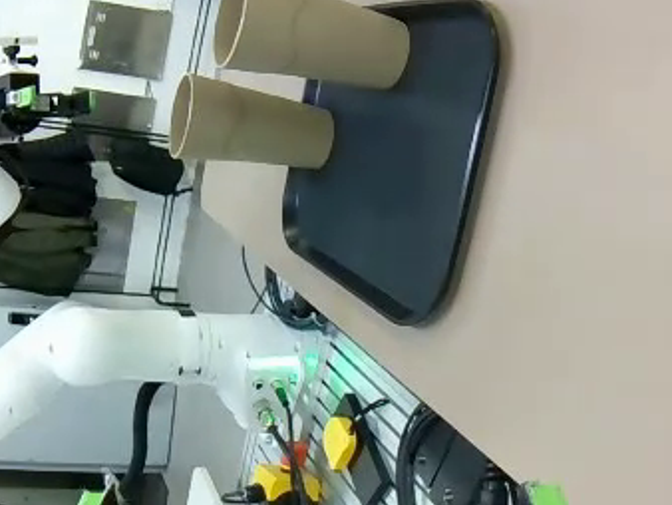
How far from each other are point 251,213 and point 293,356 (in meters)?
0.23

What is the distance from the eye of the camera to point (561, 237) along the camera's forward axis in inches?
17.32

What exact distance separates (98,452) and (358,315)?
4206 millimetres

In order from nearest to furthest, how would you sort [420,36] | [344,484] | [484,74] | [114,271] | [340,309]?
1. [484,74]
2. [420,36]
3. [340,309]
4. [344,484]
5. [114,271]

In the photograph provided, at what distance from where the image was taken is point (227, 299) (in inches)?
145.85

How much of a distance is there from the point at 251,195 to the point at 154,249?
12.129 feet

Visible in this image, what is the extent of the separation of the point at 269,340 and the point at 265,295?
0.309 feet

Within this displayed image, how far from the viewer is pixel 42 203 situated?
150.88 inches

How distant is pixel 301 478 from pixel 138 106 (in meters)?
3.70

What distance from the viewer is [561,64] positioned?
0.45 m

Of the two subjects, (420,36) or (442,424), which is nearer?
(420,36)

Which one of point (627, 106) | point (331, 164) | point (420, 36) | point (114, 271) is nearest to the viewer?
point (627, 106)

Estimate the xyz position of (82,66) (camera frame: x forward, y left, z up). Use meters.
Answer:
(4.083, 1.511, 1.142)

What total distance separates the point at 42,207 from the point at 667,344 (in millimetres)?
3945

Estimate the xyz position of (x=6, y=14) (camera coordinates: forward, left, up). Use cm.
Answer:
(382.3, 192.2, 144.3)

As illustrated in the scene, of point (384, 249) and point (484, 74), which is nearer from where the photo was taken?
point (484, 74)

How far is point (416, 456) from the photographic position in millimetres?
782

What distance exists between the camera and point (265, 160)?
2.404 ft

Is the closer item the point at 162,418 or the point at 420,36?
the point at 420,36

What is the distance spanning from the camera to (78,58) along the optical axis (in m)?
4.06

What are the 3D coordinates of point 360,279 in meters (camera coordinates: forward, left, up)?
(0.658, -0.023, -0.024)

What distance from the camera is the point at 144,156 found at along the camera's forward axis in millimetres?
4102

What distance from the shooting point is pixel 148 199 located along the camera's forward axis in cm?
442.7
